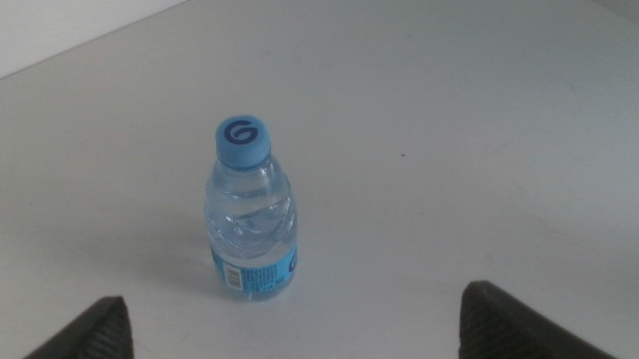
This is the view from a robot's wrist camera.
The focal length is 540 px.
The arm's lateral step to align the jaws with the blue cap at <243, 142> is 3 cm to the left.
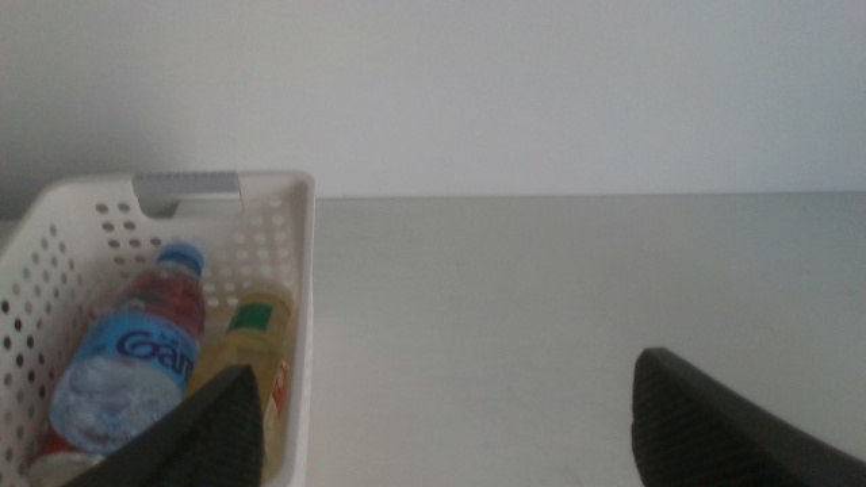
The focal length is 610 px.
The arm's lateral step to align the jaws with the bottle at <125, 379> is 17 cm to the left.
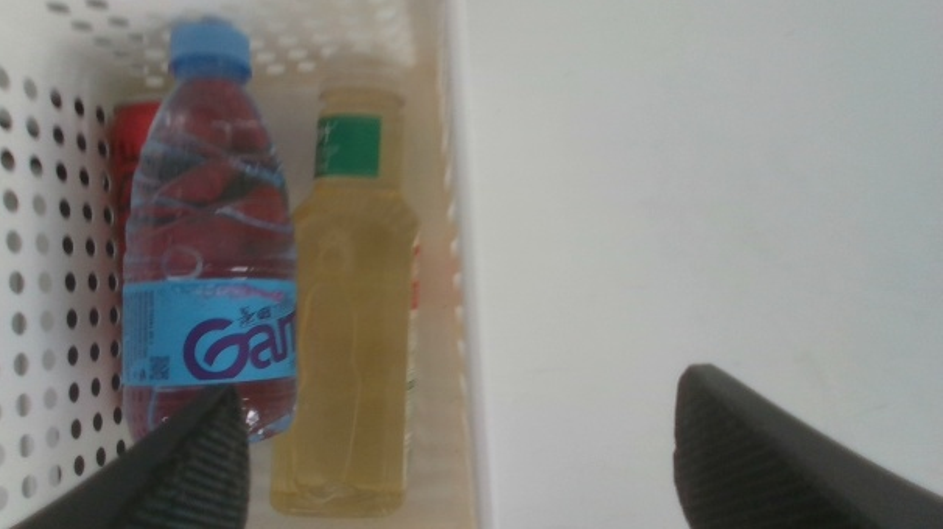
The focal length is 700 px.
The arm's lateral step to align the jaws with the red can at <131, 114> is 15 cm to the left.
